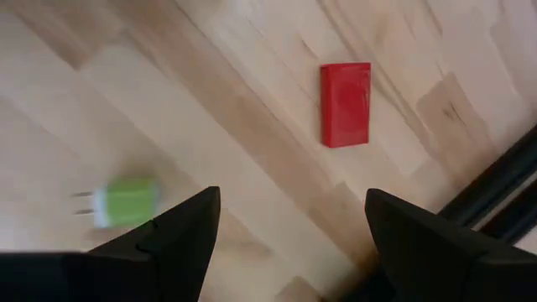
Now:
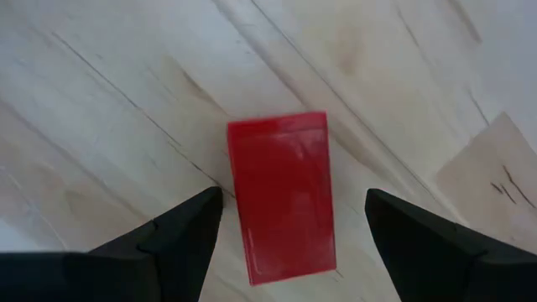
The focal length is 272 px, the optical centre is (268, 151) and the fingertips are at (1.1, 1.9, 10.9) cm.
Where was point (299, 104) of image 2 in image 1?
[351, 57]
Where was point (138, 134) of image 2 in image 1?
[274, 68]
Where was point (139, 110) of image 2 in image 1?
[277, 56]
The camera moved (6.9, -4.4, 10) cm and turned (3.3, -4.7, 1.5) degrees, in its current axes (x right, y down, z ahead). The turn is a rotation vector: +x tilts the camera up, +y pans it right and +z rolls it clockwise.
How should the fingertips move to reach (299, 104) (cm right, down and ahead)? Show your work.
Same point in image 1: (351, 57)
Lens distortion: small
With the camera's turn undone = (351, 57) rotated by (-3.3, 4.7, -1.5) degrees = (372, 69)
Shift in x = 372 − 299 = 73 px
Pixels from centre = 372 − 268 = 104 px
Depth = (focal length × move right − pixels from centre × move ahead) / shift = (272 × 6.9 − 104 × 10) / 73 = (1876.8 − 1040) / 73 = 836.8 / 73 = 11.5 cm
Right of the camera = (x − centre x) × depth / focal length = (299 − 268) × 11.5 / 272 = 1.3 cm
Down from the camera = (y − centre y) × depth / focal length = (104 − 151) × 11.5 / 272 = -2.0 cm
Offset = (right, down, depth) − fingertips = (1.3, -2.0, 11.5) − (1.1, 1.9, 10.9) = (0.2, -3.9, 0.6) cm
Between the fingers? no
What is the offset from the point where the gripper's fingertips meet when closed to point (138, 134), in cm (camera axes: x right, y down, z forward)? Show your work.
Same point in image 1: (274, 68)
Lens distortion: small
With the camera's turn undone = (274, 68) rotated by (-3.3, 4.7, -1.5) degrees = (294, 84)
Shift in x = 294 − 138 = 156 px
Pixels from centre = 294 − 268 = 26 px
Depth = (focal length × move right − pixels from centre × move ahead) / shift = (272 × 6.9 − 26 × 10) / 156 = (1876.8 − 260) / 156 = 1616.8 / 156 = 10.4 cm
Right of the camera = (x − centre x) × depth / focal length = (138 − 268) × 10.4 / 272 = -5.0 cm
Down from the camera = (y − centre y) × depth / focal length = (134 − 151) × 10.4 / 272 = -0.7 cm
Offset = (right, down, depth) − fingertips = (-5.0, -0.7, 10.4) − (1.1, 1.9, 10.9) = (-6.1, -2.6, -0.5) cm
Between the fingers? no
